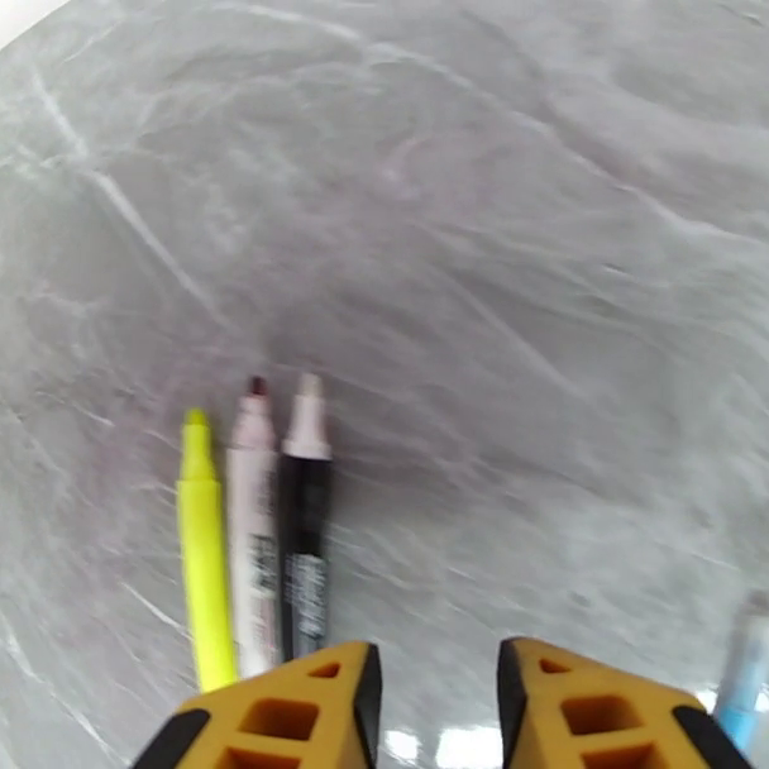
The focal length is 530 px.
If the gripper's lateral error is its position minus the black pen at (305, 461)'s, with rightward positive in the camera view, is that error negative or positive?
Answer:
positive
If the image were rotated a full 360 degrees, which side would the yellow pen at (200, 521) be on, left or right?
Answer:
left
